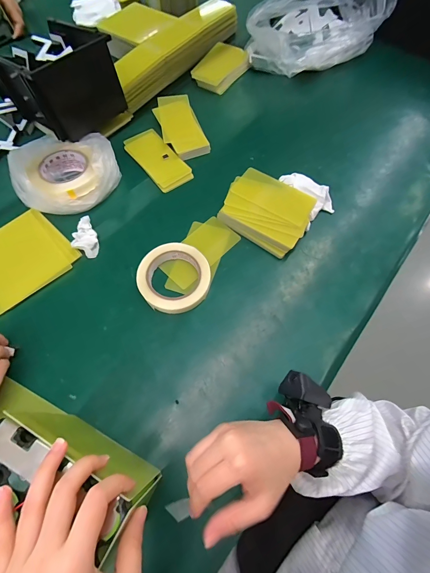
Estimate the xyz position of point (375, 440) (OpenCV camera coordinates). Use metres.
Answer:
(0.173, 0.166, 0.304)

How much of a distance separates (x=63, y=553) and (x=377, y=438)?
0.30m

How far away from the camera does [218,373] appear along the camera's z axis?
39.4 centimetres

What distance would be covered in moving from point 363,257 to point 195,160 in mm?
360

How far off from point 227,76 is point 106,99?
0.28 metres

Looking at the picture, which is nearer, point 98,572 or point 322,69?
point 98,572

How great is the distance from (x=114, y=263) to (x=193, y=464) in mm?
324

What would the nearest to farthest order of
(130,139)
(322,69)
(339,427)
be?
(339,427) → (130,139) → (322,69)

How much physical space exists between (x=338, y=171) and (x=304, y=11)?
1.486 feet

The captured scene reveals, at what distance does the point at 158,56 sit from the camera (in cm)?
60.2

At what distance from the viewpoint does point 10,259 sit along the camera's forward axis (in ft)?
1.50

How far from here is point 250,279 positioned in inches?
18.01

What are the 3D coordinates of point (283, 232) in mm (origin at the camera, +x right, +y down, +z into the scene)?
(112, -89, 464)

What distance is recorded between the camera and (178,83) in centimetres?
62.5

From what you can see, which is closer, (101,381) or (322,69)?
(101,381)

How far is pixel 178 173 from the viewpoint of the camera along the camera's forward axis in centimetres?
53.8

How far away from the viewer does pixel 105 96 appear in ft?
1.69

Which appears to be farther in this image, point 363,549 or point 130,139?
point 130,139

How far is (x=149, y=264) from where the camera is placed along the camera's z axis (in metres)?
0.44

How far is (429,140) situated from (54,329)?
79.5cm

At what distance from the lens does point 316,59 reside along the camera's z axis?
0.60 m

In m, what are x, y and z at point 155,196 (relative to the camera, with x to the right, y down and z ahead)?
(-0.113, -0.169, 0.530)

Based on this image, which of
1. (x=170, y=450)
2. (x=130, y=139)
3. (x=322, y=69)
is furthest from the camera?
(x=322, y=69)
